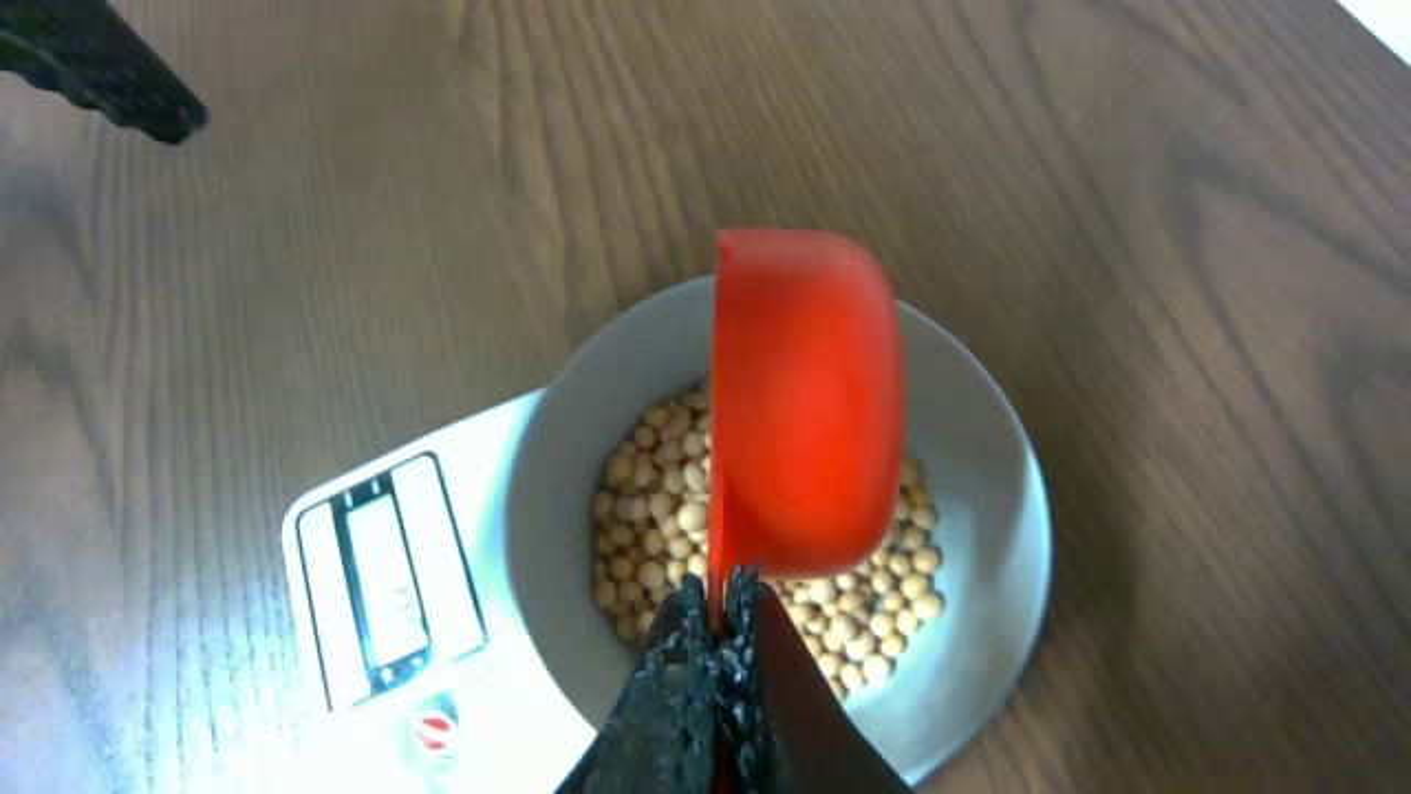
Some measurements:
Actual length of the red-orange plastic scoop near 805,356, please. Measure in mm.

Estimated 57 mm.

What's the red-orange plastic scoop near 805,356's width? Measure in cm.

I'd put it at 3.0 cm.

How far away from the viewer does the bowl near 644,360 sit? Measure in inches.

The bowl near 644,360 sits about 7.6 in away.

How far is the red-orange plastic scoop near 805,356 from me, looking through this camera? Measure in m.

I'd say 0.108 m.

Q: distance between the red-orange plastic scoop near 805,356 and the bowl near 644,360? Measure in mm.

Just about 91 mm.

